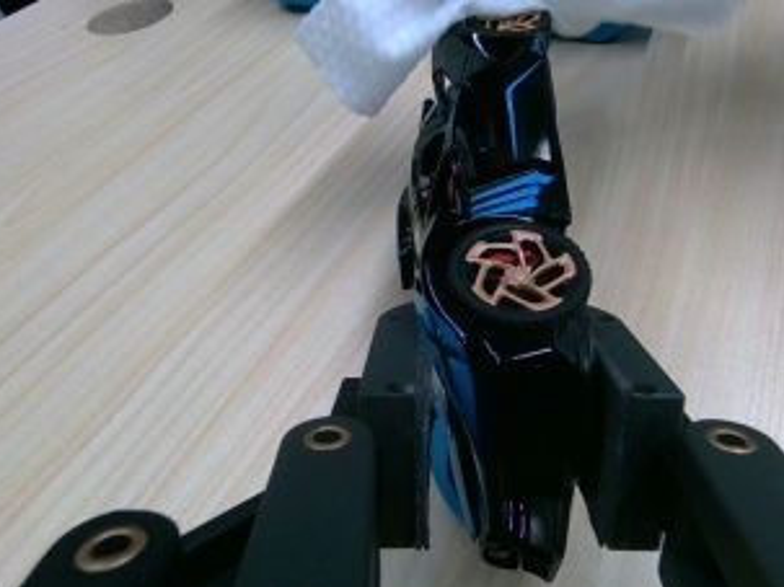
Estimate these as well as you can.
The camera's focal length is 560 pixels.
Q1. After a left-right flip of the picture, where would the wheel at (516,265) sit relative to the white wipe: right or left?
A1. Left.

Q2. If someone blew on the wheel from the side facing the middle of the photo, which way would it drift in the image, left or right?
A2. Right.

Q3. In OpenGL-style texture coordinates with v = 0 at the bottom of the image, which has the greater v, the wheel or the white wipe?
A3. The white wipe.

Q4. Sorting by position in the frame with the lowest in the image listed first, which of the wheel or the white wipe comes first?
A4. The wheel.

